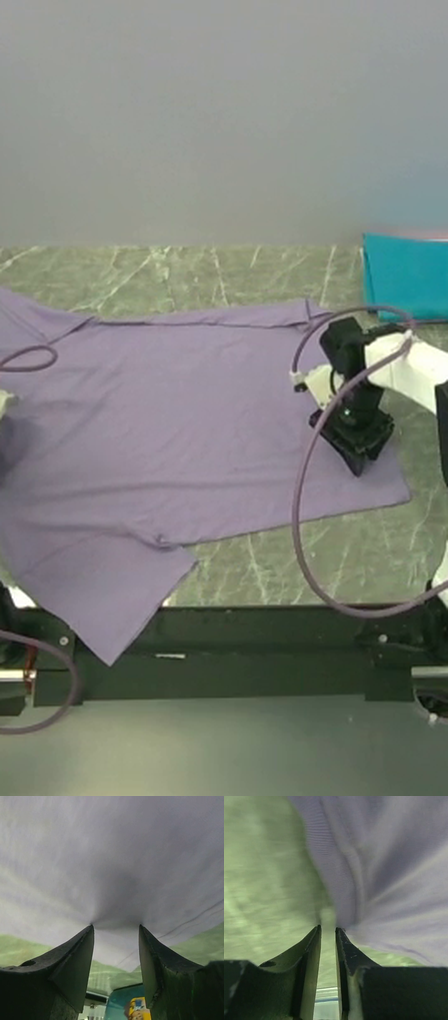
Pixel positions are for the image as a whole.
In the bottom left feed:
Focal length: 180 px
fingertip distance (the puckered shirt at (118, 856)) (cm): 6.9
